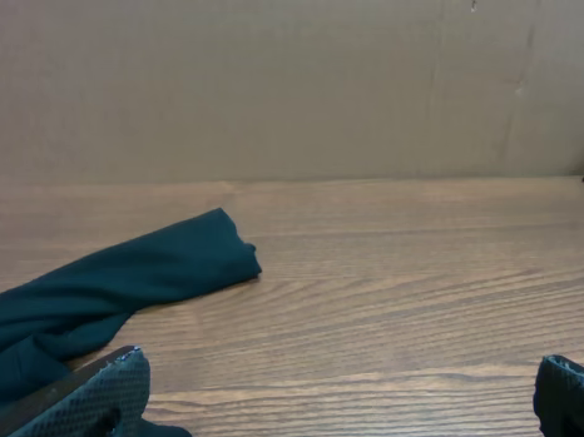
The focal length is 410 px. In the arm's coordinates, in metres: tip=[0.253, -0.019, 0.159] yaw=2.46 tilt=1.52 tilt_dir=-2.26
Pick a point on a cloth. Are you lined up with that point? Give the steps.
Cloth: at (49, 321)
Where the gripper would land, going straight down: below the picture
Offset right in the picture ≈ -0.221 m
Offset up in the picture ≈ 0.172 m
Picture right, in the arm's axes = (cos(yaw), sin(yaw)) = (cos(2.46), sin(2.46)) = (-0.777, 0.630)
Picture up, in the arm's axes = (-sin(yaw), cos(yaw)) = (-0.630, -0.777)
Move = offset right × picture right + offset up × picture up = -0.221 × (-0.777, 0.630) + 0.172 × (-0.630, -0.777) = (0.063, -0.273) m
Target = tip + move = (0.253, -0.019) + (0.063, -0.273) = (0.316, -0.292) m
Distance to move = √(0.063² + (-0.273)²) = 0.280 m
Lined up (within 0.02 m)? 0.280 ≥ 0.02, so no
